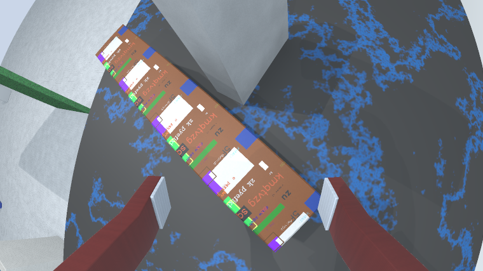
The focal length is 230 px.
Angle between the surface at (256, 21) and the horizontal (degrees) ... 90
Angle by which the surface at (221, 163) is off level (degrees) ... 0
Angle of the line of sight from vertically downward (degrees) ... 18
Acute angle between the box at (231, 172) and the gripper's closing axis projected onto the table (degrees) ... 44
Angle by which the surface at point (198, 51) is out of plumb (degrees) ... 0
